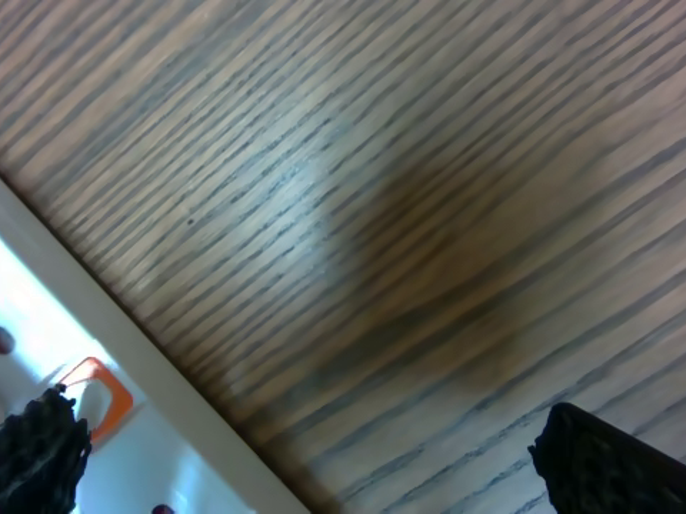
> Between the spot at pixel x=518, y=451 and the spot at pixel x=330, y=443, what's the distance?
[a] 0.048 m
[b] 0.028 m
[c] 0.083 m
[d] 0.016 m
[a] 0.048 m
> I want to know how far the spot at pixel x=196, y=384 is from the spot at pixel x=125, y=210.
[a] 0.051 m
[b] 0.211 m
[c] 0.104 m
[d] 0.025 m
[a] 0.051 m
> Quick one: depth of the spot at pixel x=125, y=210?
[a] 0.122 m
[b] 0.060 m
[a] 0.122 m
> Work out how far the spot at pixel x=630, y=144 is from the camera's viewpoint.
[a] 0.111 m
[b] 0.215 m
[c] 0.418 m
[a] 0.111 m
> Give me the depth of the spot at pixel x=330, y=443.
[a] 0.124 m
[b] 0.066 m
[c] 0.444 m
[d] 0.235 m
[a] 0.124 m
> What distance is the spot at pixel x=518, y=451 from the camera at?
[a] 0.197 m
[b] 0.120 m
[b] 0.120 m
